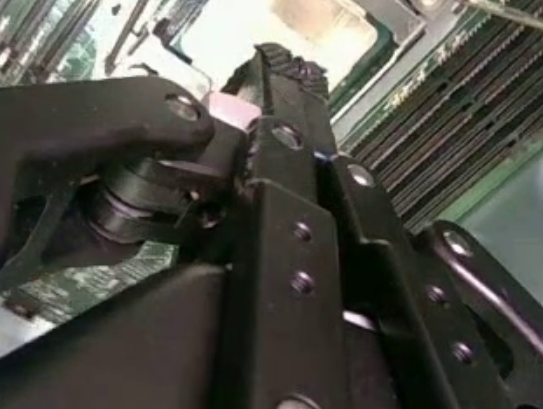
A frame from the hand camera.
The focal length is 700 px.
Estimate how far from the lens pixel x=351, y=189 is. [m] Format: JSON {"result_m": 0.12}
Out of pixel x=208, y=367 and the flat silver-grey cpu at x=285, y=9, which one is the farther away? Format: JSON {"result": "flat silver-grey cpu at x=285, y=9"}
Along the viewing direction, how far away is pixel x=84, y=236? [m] Format: JSON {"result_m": 0.10}
For this image, is the camera closer to pixel x=461, y=367 or not, when compared with pixel x=247, y=55? Format: JSON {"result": true}
